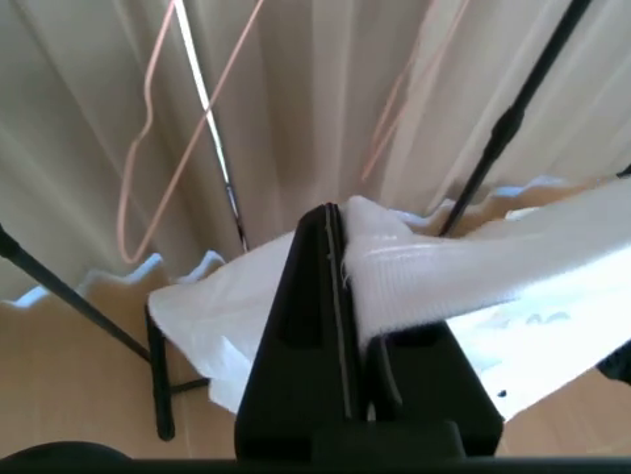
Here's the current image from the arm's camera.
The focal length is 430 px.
whether the point at (61, 267) is farther from the viewer than the point at (605, 162)
Answer in JSON.

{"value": false}

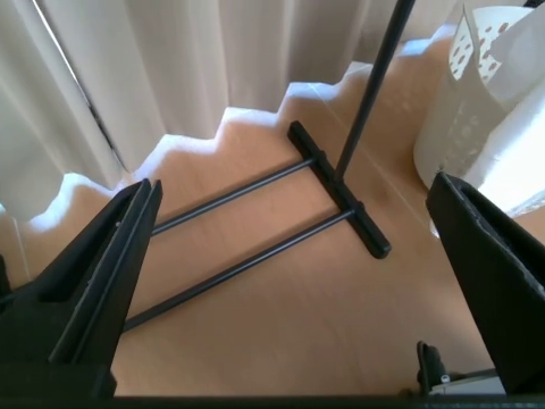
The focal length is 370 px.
whether the point at (496, 113) is farther from the viewer than the point at (134, 158)
Answer in JSON.

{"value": false}

